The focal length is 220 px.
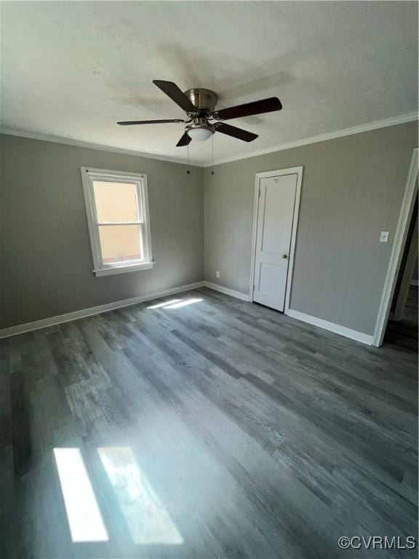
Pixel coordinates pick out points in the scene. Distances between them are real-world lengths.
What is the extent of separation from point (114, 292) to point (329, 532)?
3571 mm

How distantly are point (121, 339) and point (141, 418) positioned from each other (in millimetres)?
1262

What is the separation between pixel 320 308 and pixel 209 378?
194 cm

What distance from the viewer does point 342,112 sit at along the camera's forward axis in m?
2.11

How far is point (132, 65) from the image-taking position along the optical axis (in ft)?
4.81

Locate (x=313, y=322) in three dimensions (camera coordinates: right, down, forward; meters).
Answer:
(1.54, 0.63, 3.21)

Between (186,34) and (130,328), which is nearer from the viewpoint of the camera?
(186,34)

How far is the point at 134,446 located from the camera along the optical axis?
152cm

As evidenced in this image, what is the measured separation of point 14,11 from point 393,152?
10.3 ft

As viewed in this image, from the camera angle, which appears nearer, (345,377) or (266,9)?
(266,9)

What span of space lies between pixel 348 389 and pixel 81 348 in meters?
2.91

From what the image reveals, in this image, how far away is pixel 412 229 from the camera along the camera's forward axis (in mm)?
3203

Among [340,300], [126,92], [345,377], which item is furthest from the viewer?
[340,300]

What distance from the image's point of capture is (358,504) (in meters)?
1.22

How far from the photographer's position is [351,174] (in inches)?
102

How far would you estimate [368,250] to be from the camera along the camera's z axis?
2.59 meters

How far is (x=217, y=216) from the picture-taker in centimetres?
436

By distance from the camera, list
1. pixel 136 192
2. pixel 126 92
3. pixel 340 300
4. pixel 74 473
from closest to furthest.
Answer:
1. pixel 74 473
2. pixel 126 92
3. pixel 340 300
4. pixel 136 192

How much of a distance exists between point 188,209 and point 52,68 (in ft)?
9.44

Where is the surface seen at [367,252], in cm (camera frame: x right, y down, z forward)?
(189, -33, 260)

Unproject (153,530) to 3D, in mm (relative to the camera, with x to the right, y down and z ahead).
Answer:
(-285, 1281, 1112)

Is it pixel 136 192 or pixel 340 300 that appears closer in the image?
pixel 340 300

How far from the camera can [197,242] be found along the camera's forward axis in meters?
4.66
